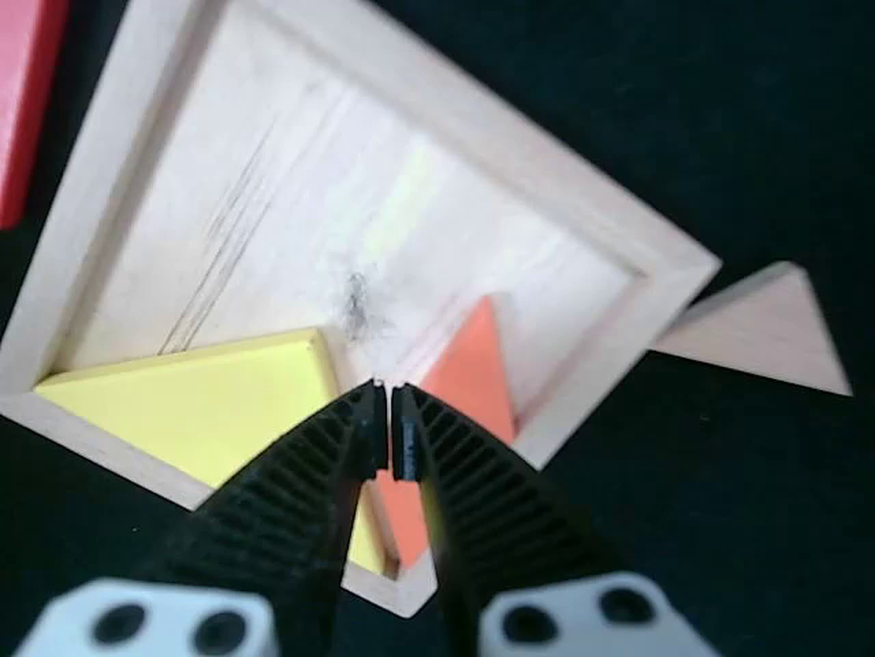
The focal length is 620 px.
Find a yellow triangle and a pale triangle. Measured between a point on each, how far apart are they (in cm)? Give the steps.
Yellow triangle: at (201, 409), depth ≈ 15.2 cm
Pale triangle: at (760, 327), depth ≈ 14.1 cm
Offset across the image ≈ 13.2 cm
Depth offset = 15.2 - 14.1 = 1.1 cm
Straight-line distance = √(offset across the image² + depth offset²) = √(13.2² + 1.1²) = 13.2 cm
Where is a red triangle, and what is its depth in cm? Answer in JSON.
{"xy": [466, 377], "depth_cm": 14.9}
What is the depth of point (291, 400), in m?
0.150
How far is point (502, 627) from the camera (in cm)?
7.3
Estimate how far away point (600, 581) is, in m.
0.079
